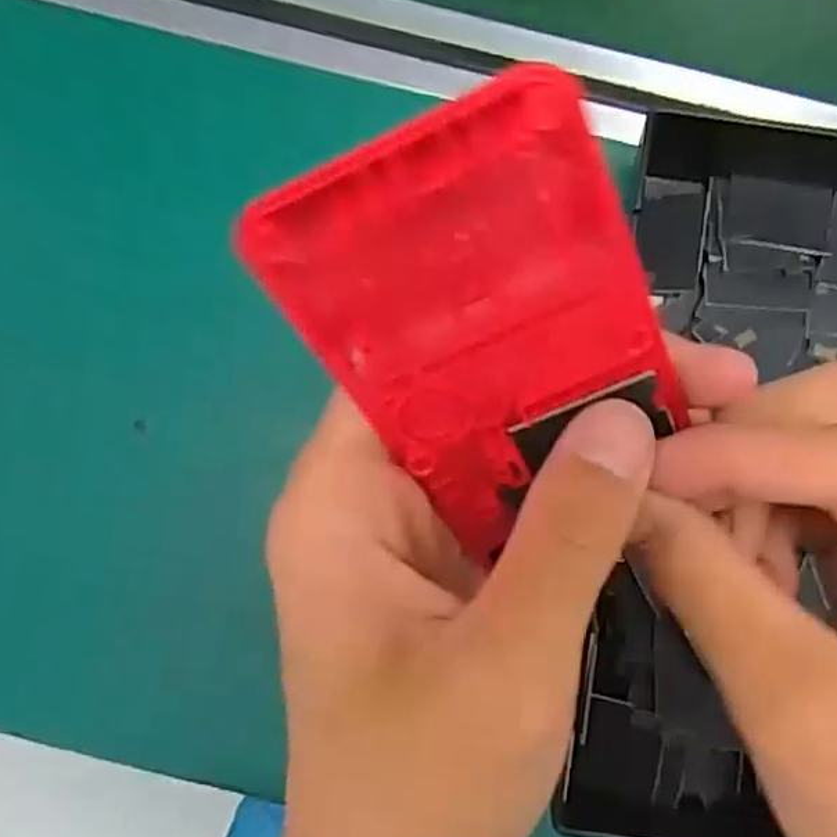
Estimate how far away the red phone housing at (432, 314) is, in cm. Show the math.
Edge pixels: (249, 201), (498, 555)
Real size ≈ 8.3 cm
Size in the image = √((498 - 249)² + (555 - 201)²) = 433 px
Focal length ≈ 800 px
Depth = focal length · real size / size in the image = 800 · 8.3 / 433 = 15.3 cm
